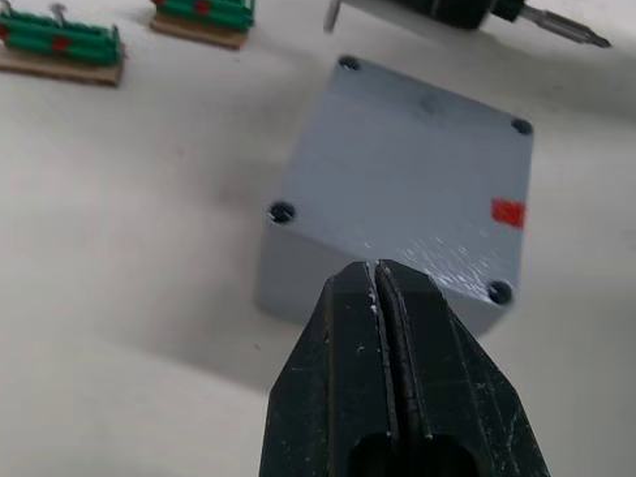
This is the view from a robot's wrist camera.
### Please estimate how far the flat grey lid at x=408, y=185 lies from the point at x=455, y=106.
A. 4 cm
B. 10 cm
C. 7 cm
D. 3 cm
A

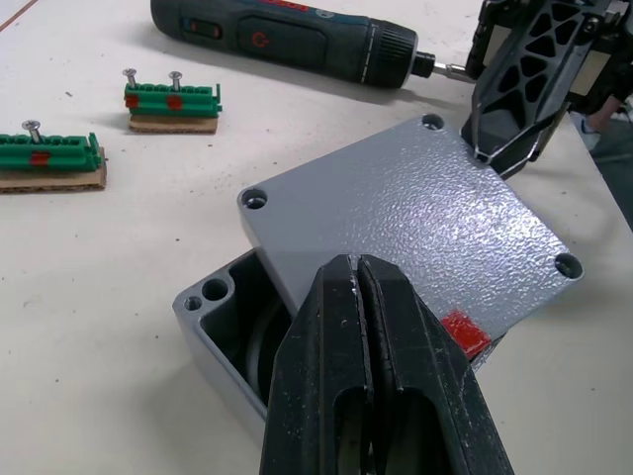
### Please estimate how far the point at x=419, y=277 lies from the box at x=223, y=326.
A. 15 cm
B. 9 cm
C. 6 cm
C

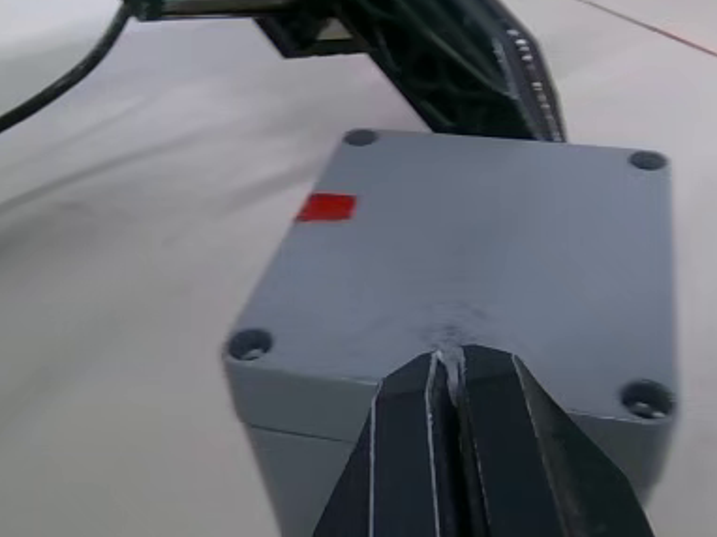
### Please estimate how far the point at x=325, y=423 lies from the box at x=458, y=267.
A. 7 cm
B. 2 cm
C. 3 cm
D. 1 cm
C

